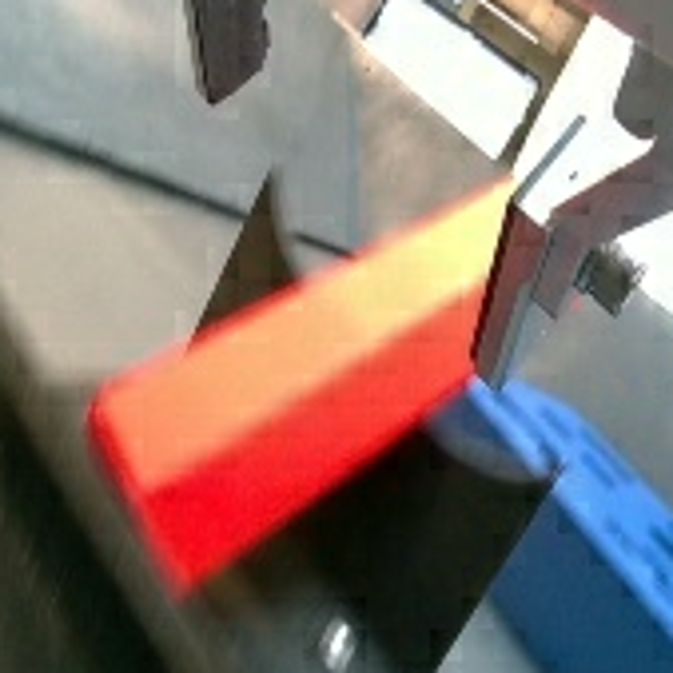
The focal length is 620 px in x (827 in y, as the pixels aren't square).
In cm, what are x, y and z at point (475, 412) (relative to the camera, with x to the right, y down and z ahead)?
(6.7, 2.7, 30.4)

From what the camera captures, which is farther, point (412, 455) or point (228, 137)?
point (228, 137)

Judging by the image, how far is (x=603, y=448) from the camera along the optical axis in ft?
1.492

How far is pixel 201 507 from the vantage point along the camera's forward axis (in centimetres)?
12.9

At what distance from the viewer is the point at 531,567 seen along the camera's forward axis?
27.8 centimetres

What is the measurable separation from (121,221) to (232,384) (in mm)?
209

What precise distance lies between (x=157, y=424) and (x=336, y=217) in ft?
1.644

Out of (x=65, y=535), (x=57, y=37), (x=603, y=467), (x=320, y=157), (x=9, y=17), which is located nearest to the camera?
(x=65, y=535)

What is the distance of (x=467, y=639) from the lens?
0.827ft

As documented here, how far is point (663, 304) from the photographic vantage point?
0.566 metres

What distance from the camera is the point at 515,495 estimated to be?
0.579ft

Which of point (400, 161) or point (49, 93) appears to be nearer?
point (49, 93)

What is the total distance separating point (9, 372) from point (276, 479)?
59mm

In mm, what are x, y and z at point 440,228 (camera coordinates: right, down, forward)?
(30, -24, 182)

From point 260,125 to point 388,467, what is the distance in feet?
1.185

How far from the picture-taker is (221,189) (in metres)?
0.448

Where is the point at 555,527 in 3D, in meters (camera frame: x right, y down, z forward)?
(0.095, 0.062, 0.274)

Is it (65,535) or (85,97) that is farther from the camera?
(85,97)

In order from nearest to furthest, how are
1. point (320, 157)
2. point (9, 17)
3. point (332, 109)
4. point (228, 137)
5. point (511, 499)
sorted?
1. point (511, 499)
2. point (9, 17)
3. point (228, 137)
4. point (320, 157)
5. point (332, 109)

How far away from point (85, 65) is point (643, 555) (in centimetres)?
34.9

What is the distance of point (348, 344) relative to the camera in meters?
0.152

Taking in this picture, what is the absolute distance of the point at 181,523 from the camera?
0.127 metres

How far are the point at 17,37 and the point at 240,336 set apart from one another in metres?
0.240
